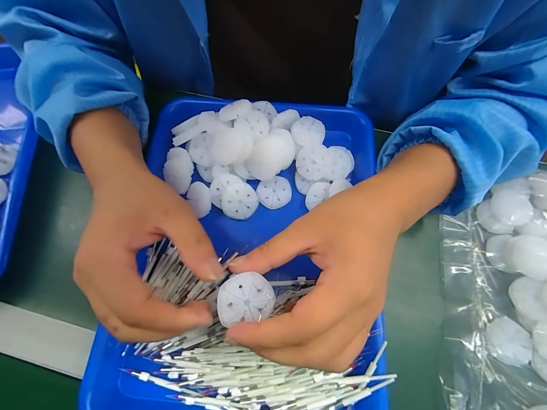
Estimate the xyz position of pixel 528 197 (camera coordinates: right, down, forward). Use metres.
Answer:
(0.276, -0.008, 0.285)

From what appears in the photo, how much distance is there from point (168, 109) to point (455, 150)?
0.30 meters

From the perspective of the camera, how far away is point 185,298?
0.825 ft

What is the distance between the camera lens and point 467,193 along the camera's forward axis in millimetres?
225

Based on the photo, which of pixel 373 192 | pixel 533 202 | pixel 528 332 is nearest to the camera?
pixel 373 192

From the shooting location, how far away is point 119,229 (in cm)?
17.4

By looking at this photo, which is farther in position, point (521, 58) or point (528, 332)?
point (528, 332)

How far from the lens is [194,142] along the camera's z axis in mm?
292

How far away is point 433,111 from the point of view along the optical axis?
238mm

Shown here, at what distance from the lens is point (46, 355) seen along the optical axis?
55.5 centimetres

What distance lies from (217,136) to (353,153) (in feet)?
0.51

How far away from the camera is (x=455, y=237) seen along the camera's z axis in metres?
0.28

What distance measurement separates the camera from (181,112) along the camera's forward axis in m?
0.31

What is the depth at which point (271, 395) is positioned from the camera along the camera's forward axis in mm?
218

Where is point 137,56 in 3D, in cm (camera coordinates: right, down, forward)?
(-15.8, -17.2, 30.6)

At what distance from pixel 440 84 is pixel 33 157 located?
466mm

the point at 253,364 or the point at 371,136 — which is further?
the point at 371,136

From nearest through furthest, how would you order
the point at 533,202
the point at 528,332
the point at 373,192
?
1. the point at 373,192
2. the point at 528,332
3. the point at 533,202

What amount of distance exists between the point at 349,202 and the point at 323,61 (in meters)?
0.21

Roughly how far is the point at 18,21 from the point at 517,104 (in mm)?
472

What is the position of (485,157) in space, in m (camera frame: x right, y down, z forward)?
(0.178, -0.040, 0.222)

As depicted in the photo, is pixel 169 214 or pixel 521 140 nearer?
pixel 169 214

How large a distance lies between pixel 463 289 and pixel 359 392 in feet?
0.47
